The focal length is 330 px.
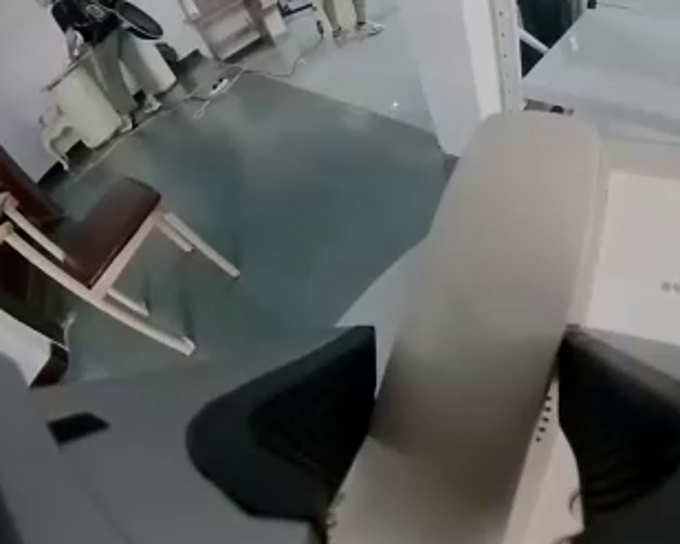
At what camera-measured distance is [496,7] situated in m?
0.54

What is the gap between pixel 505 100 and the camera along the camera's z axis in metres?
0.75

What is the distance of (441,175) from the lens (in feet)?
3.59

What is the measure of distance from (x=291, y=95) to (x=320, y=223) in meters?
1.15

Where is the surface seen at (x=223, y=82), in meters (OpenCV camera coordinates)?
(-1.055, -1.458, 2.541)

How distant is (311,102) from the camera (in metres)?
1.77

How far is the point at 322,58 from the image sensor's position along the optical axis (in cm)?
260.6

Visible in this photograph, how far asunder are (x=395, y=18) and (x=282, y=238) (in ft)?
9.07

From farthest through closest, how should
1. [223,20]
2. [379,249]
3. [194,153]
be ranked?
[223,20] → [194,153] → [379,249]

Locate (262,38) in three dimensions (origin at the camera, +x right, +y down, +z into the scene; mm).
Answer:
(-1151, -2742, 3607)

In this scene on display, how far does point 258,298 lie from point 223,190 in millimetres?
705

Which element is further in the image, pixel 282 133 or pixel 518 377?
pixel 282 133

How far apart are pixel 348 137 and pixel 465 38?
0.88 m

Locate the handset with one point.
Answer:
[489, 247]

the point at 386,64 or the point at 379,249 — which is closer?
the point at 379,249

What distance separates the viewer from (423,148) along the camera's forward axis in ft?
3.94

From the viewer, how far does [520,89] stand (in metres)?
0.70

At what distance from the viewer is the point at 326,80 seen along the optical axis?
91.81 inches
